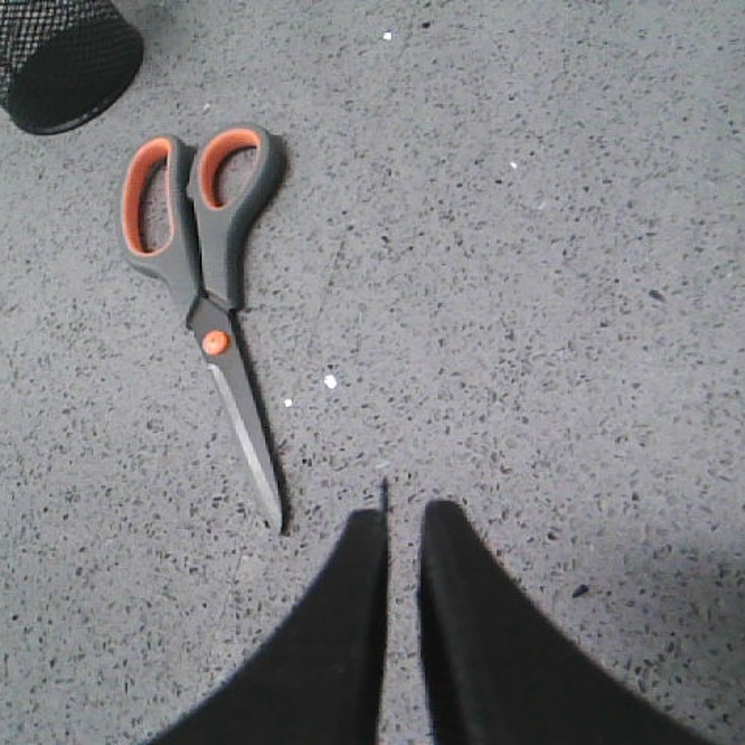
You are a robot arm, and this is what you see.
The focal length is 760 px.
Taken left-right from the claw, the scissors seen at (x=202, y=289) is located 8.0 centimetres left.
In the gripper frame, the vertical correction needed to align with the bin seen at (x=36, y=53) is 7.8 centimetres up.
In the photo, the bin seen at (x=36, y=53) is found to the left of the gripper.
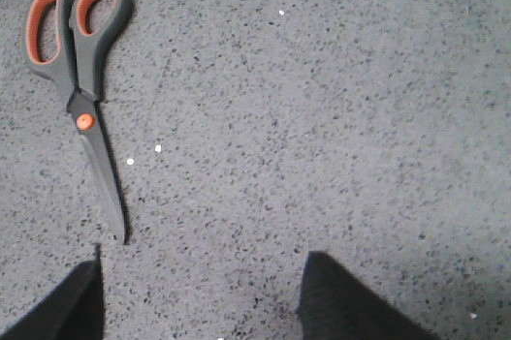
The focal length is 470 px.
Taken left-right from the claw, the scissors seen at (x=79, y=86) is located 7.5 centimetres left.
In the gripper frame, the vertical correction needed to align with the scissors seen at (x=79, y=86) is 1.2 centimetres up.
